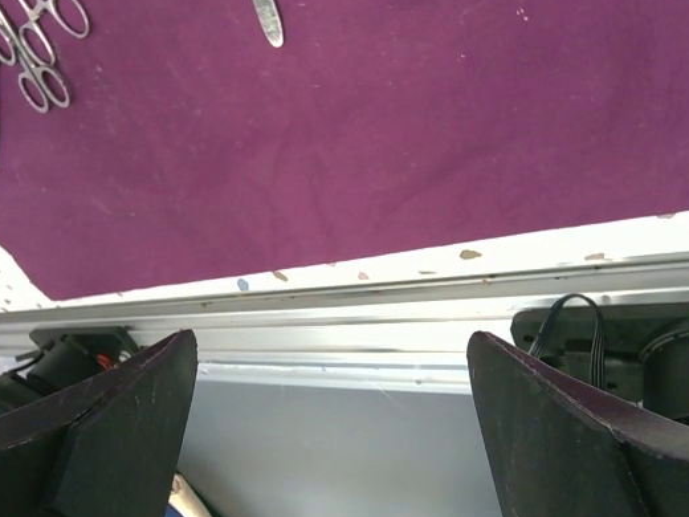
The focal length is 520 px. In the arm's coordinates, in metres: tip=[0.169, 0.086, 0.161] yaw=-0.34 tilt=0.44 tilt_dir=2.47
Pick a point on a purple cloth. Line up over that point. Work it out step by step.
Purple cloth: pixel (451, 96)
Spot straight below the gripper: (463, 121)
Gap right in the picture ≈ -0.008 m
Gap up in the picture ≈ 0.012 m
Picture right, in the arm's axes = (cos(yaw), sin(yaw)) = (cos(-0.34), sin(-0.34)) = (0.943, -0.333)
Picture up, in the arm's axes = (-sin(yaw), cos(yaw)) = (0.333, 0.943)
Move = gap right × picture right + gap up × picture up = -0.008 × (0.943, -0.333) + 0.012 × (0.333, 0.943) = (-0.004, 0.014) m
Goal = tip + move = (0.169, 0.086) + (-0.004, 0.014) = (0.165, 0.100) m
Distance to move = √((-0.004)² + 0.014²) = 0.015 m
Lined up before the move (within 0.02 m)? 0.015 < 0.02, so yes
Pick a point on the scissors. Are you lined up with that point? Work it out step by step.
Scissors: pixel (41, 4)
Spot straight below the gripper: (463, 121)
Gap right in the picture ≈ -0.262 m
Gap up in the picture ≈ 0.026 m
Picture right, in the arm's axes = (cos(yaw), sin(yaw)) = (cos(-0.34), sin(-0.34)) = (0.943, -0.333)
Picture up, in the arm's axes = (-sin(yaw), cos(yaw)) = (0.333, 0.943)
Move = gap right × picture right + gap up × picture up = -0.262 × (0.943, -0.333) + 0.026 × (0.333, 0.943) = (-0.238, 0.112) m
Goal = tip + move = (0.169, 0.086) + (-0.238, 0.112) = (-0.069, 0.198) m
Distance to move = √((-0.238)² + 0.112²) = 0.263 m
Lined up (within 0.02 m)? 0.263 ≥ 0.02, so no
